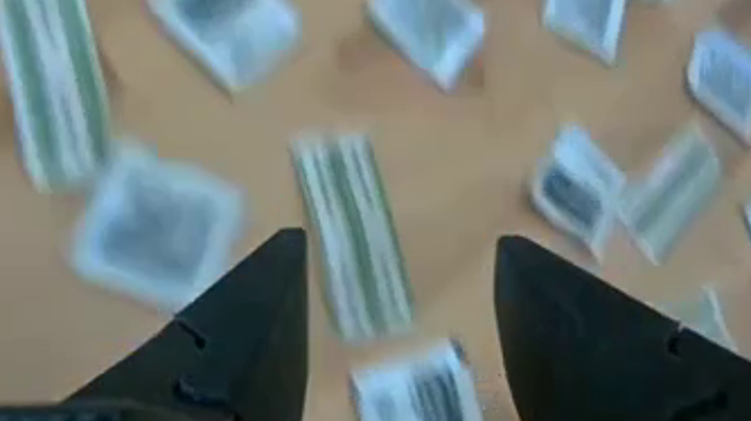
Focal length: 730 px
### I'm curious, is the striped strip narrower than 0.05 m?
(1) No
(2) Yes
(2) Yes

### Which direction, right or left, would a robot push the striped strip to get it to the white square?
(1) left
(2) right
(1) left

